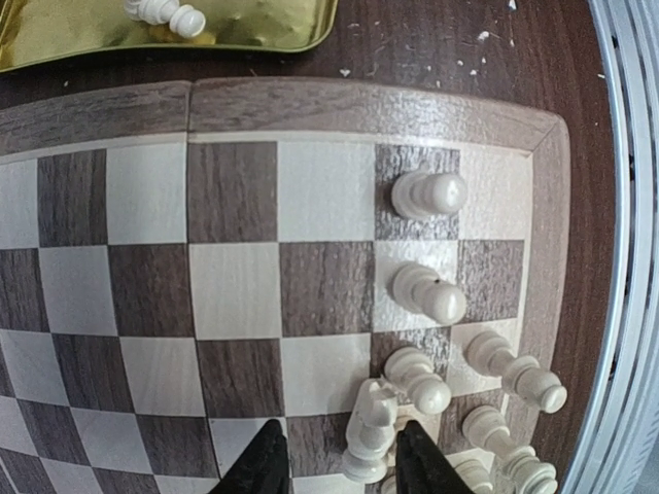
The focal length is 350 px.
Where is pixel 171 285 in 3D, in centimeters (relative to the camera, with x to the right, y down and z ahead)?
(-5.2, 0.9, 9.9)

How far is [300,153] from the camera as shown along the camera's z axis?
0.101 m

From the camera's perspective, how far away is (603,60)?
0.461ft

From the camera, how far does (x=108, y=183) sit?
9.1cm

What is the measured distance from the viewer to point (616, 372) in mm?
173

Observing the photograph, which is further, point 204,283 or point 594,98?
point 594,98

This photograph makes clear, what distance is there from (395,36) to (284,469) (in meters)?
0.164

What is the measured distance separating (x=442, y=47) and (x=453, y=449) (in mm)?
172

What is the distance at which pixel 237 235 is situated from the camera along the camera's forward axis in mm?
101

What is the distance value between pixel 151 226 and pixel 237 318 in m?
0.039

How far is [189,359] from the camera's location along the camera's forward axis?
0.104 meters

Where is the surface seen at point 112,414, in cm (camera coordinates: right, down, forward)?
(-8.4, 5.8, 10.1)

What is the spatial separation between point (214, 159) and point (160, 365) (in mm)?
70

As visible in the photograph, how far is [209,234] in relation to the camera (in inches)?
3.91

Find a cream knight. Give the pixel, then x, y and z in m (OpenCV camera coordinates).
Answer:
(372, 424), at (0.011, 0.054, 0.103)

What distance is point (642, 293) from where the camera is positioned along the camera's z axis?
167 mm

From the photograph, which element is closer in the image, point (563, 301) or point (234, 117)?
point (234, 117)
